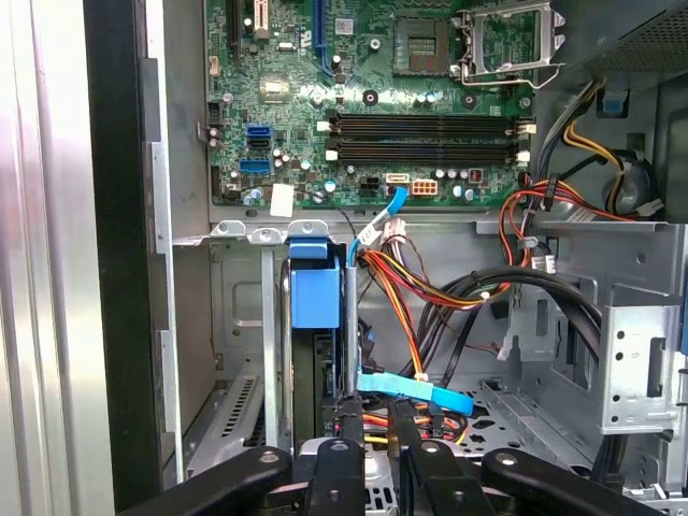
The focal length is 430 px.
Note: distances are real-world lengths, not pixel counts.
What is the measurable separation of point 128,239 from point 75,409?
26.0 centimetres

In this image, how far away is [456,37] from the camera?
1.050ft

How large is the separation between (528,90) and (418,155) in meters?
0.100

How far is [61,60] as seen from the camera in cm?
32.1

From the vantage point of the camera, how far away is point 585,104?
0.312 meters

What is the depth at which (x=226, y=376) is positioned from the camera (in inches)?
13.48

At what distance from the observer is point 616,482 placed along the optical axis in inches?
7.78

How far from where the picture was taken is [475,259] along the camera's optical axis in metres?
0.349

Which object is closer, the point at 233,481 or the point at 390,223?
the point at 233,481

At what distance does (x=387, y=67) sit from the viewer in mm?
319

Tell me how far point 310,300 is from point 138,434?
0.295 feet

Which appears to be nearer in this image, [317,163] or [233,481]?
[233,481]

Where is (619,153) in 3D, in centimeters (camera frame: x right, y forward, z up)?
(22.3, 34.0, 8.9)

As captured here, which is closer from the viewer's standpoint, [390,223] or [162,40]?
[162,40]

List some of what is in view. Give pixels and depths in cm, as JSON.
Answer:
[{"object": "blue-railed disk", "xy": [314, 284], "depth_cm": 19.0}]

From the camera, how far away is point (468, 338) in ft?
1.178

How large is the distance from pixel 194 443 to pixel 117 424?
0.074 metres

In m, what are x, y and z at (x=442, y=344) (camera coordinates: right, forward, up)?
(0.082, 0.355, -0.068)
